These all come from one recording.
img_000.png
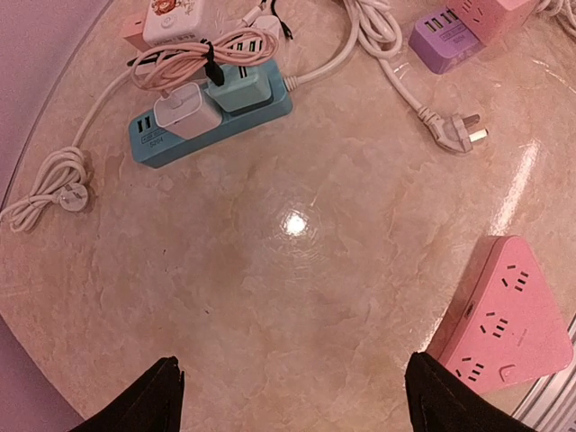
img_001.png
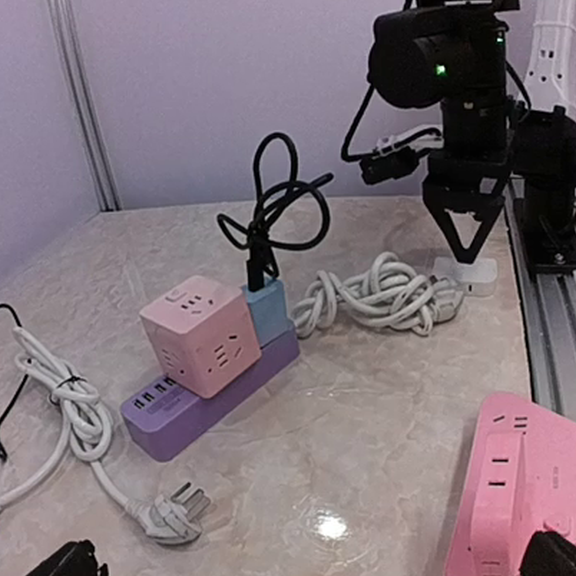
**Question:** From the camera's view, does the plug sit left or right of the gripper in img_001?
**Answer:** left

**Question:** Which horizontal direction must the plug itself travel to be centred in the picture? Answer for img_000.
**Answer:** left

